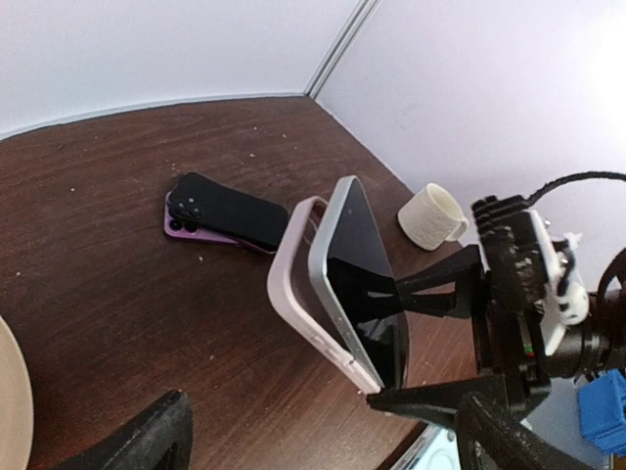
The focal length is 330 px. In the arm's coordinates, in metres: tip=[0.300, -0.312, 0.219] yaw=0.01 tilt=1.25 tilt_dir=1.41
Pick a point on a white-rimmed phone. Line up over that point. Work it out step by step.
White-rimmed phone: pixel (353, 281)
Going straight down, the gripper lands at: (208, 463)
Error right in the image ≈ 0.016 m
Error up in the image ≈ 0.062 m
Image right, in the arm's axes = (cos(yaw), sin(yaw)) = (cos(0.01), sin(0.01)) = (1.000, 0.010)
Image up, in the arm's axes = (-sin(yaw), cos(yaw)) = (-0.010, 1.000)
Move = error right * image right + error up * image up = 0.016 * (1.000, 0.010) + 0.062 * (-0.010, 1.000) = (0.015, 0.062) m
Target = tip + move = (0.300, -0.312) + (0.015, 0.062) = (0.315, -0.250) m
Distance to move = sqrt(0.015^2 + 0.062^2) = 0.064 m
Lined up already (within 0.02 m)? 0.064 >= 0.02, so no
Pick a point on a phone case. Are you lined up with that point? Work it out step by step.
Phone case: pixel (250, 219)
Going straight down, the gripper lands at: (208, 463)
Error right in the image ≈ -0.008 m, ignoring height (the point only appears right of the landing spot because of the viewpoint)
Error up in the image ≈ 0.266 m
Image right, in the arm's axes = (cos(yaw), sin(yaw)) = (cos(0.01), sin(0.01)) = (1.000, 0.010)
Image up, in the arm's axes = (-sin(yaw), cos(yaw)) = (-0.010, 1.000)
Move = error right * image right + error up * image up = -0.008 * (1.000, 0.010) + 0.266 * (-0.010, 1.000) = (-0.011, 0.266) m
Target = tip + move = (0.300, -0.312) + (-0.011, 0.266) = (0.289, -0.046) m
Distance to move = sqrt((-0.011)^2 + 0.266^2) = 0.266 m
Lined up (within 0.02 m)? 0.266 >= 0.02, so no
